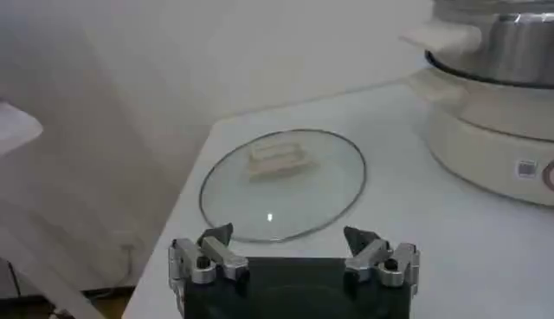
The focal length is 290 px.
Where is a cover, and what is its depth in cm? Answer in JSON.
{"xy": [283, 184], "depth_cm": 46.9}
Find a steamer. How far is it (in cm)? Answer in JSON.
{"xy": [498, 60], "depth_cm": 26.8}
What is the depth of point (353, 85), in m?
0.678
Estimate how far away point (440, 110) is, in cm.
37.4
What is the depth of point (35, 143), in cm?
87.3
